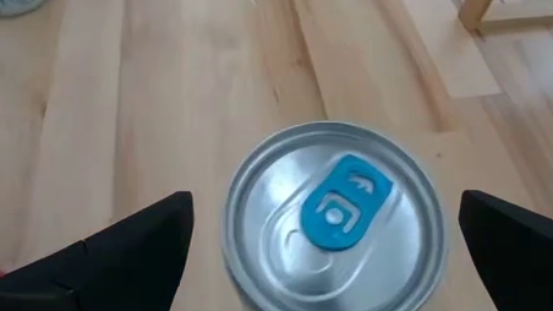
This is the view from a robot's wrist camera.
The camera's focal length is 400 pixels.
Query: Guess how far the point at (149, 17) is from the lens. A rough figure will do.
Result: It's about 12 inches away.
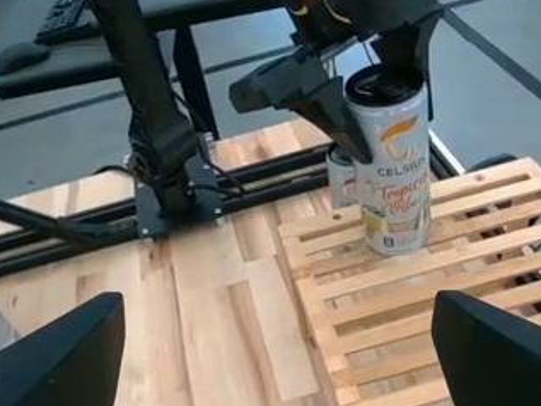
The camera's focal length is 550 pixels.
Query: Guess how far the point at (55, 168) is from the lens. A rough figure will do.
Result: It's about 96 inches away.
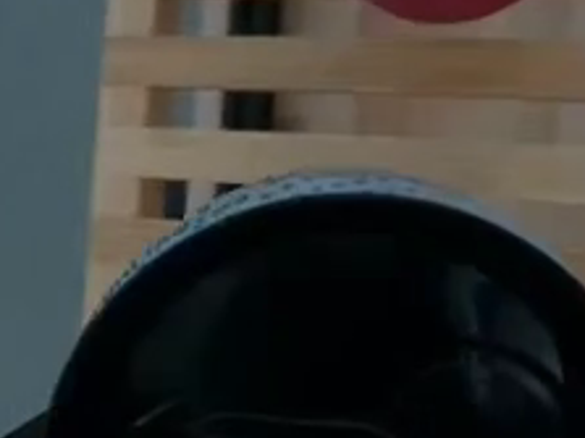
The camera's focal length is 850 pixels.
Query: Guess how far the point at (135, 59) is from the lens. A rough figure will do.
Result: It's about 10 inches away.
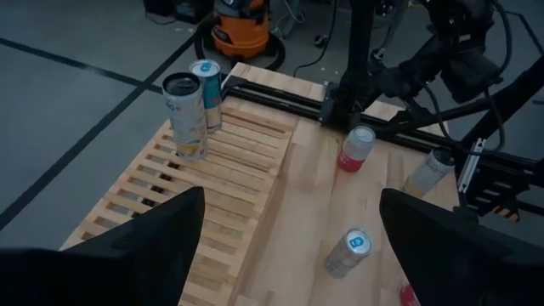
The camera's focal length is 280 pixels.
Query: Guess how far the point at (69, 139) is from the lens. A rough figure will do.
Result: It's about 66 inches away.
